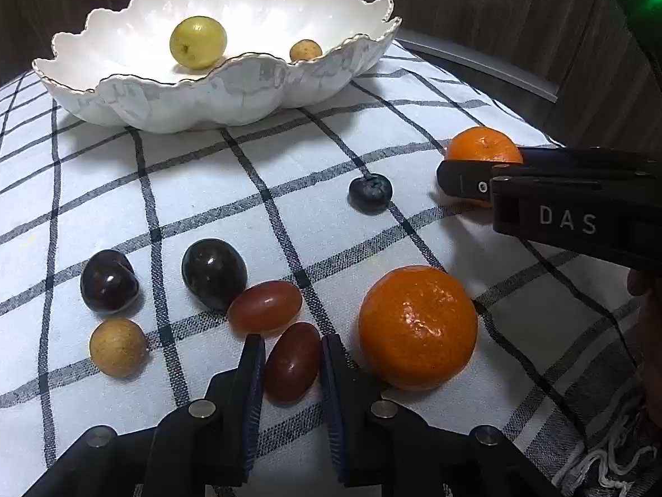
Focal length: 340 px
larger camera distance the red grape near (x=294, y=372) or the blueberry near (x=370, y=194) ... The blueberry.
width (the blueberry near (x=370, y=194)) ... 0.022 metres.
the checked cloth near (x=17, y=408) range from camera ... 0.103 metres.
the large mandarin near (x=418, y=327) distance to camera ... 0.102 metres.
